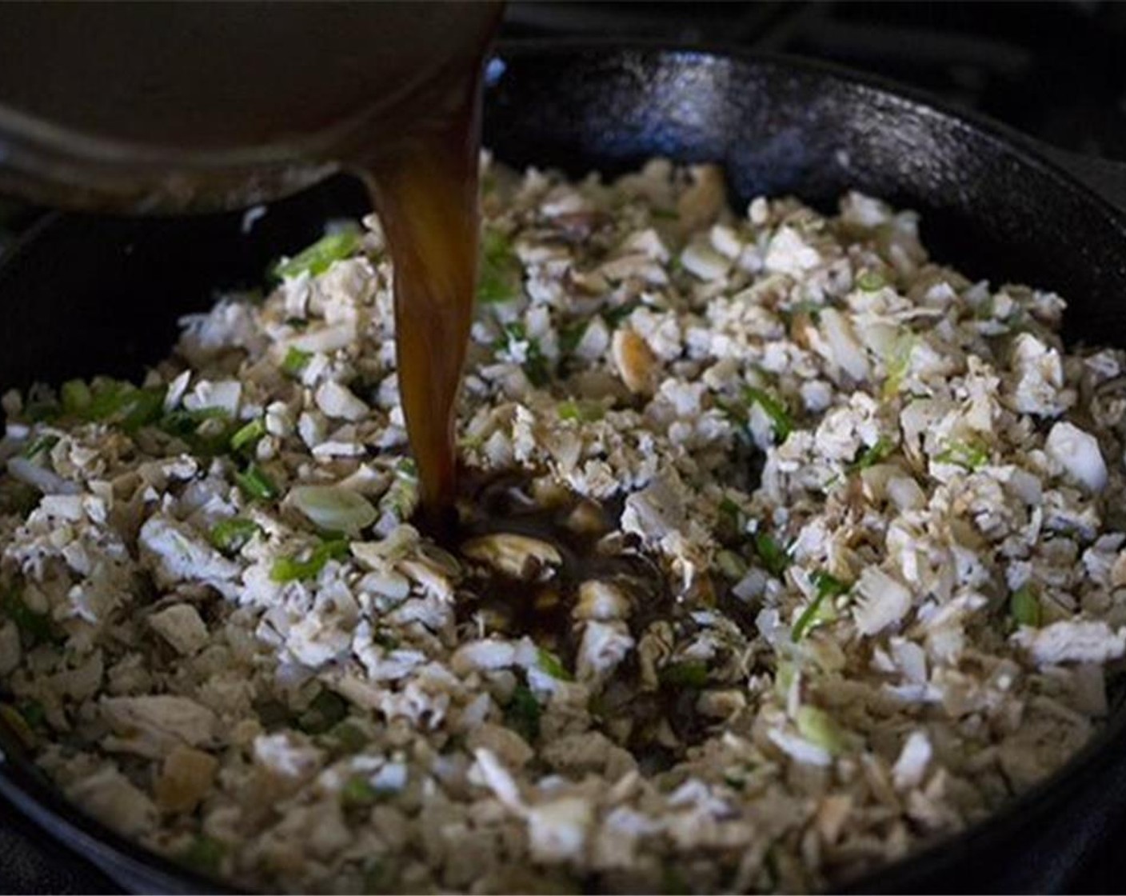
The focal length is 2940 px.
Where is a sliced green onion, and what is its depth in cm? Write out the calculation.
Position in the image: (333, 507)
Endpoints: (289, 495), (375, 520)
Size in pixels = √((375 - 289)² + (520 - 495)²) = 90 px
Physical size ≈ 1.9 cm
Distance from the camera = focal length × physical size / size in pixels = 2940 × 1.9 / 90 = 62.1 cm
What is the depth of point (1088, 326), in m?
0.68
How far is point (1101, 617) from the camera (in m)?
0.60
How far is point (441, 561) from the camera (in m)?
0.61
